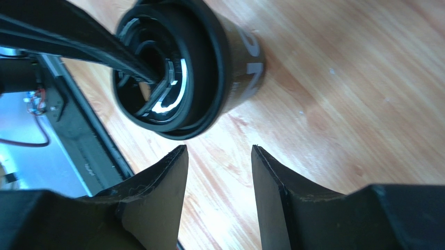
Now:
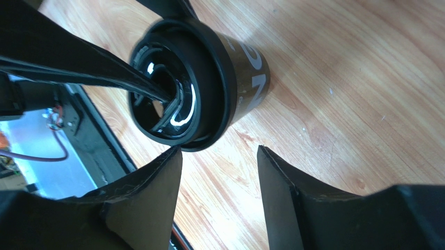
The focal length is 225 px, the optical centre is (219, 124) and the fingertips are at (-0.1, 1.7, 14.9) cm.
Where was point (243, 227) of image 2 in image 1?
[232, 218]
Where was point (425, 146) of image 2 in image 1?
[429, 129]
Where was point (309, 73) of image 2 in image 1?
[309, 51]
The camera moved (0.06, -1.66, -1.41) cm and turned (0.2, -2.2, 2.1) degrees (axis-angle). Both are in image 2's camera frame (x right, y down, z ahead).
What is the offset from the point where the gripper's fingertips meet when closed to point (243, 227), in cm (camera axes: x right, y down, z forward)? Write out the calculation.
In image 1: (232, 218)
Lens distortion: small
Corrected for the turn = (232, 218) rotated by (-0.2, 2.2, -2.1) degrees = (244, 219)
Parallax in y = 219 − 227 = -8 px, too small to triangulate
Depth ≈ 27.3 cm
Right of the camera = (x − centre x) × depth ÷ focal length = (243 − 219) × 27.3 ÷ 225 = 2.9 cm
Down from the camera = (y − centre y) × depth ÷ focal length = (227 − 124) × 27.3 ÷ 225 = 12.5 cm
Offset = (right, down, depth) − fingertips = (2.9, 12.5, 27.3) − (-0.1, 1.7, 14.9) = (3.0, 10.8, 12.4) cm
If I closed now, would that point be between the fingertips? no
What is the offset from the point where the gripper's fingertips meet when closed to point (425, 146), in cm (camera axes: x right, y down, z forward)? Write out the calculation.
In image 1: (429, 129)
Lens distortion: small
Corrected for the turn = (429, 129) rotated by (-0.2, 2.2, -2.1) degrees = (446, 122)
Parallax in y = 122 − 146 = -24 px
Pixels from centre = 122 − 124 = -2 px
Depth = (focal length × move down − pixels from centre × move ahead) ÷ parallax = (225 × (-1.66) − (-2) × (-1.41)) ÷ (-24) = (-373.5 − 2.82) ÷ (-24) = -376.32 ÷ (-24) = 15.7 cm
Right of the camera = (x − centre x) × depth ÷ focal length = (425 − 219) × 15.7 ÷ 225 = 14.4 cm
Down from the camera = (y − centre y) × depth ÷ focal length = (146 − 124) × 15.7 ÷ 225 = 1.5 cm
Offset = (right, down, depth) − fingertips = (14.4, 1.5, 15.7) − (-0.1, 1.7, 14.9) = (14.5, -0.2, 0.8) cm
If I closed now, would that point be between the fingertips? no
